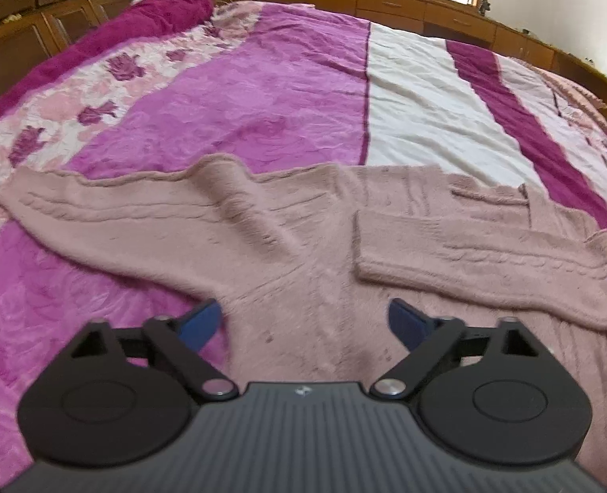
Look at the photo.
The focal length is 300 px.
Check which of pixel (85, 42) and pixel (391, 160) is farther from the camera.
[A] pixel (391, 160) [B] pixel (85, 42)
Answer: B
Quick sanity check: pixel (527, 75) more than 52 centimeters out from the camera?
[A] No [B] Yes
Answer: B
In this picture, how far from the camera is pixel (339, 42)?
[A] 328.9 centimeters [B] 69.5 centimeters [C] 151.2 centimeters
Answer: B
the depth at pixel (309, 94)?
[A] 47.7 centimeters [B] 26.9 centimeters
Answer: A
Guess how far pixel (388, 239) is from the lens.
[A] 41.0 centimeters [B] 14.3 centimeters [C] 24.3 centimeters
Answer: C
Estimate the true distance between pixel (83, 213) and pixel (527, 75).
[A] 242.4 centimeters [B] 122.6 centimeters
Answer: B
